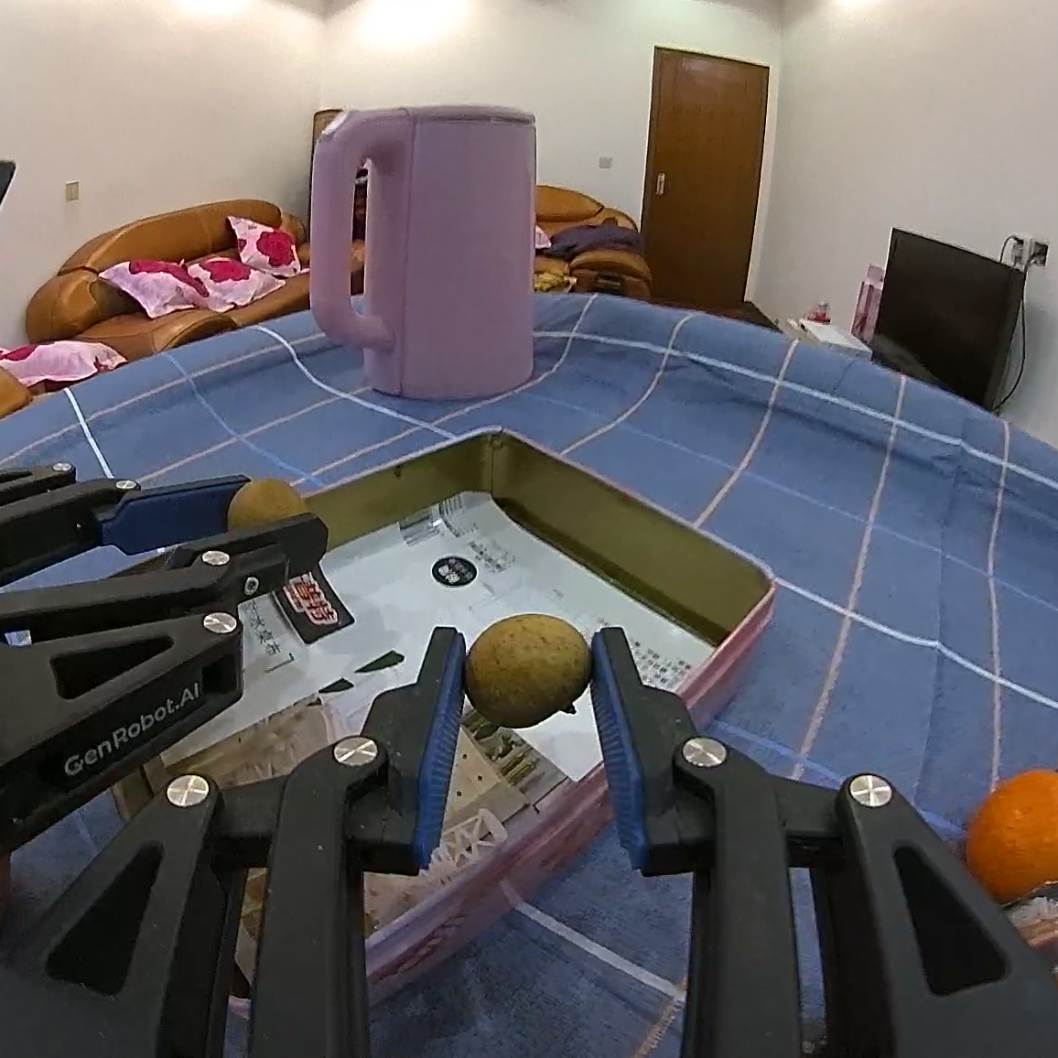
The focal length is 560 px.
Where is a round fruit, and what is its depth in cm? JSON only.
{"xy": [528, 667], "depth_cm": 10.8}
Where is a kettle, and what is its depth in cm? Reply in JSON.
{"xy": [442, 324], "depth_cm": 38.2}
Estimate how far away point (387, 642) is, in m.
0.205
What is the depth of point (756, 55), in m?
2.982
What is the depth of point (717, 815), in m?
0.061
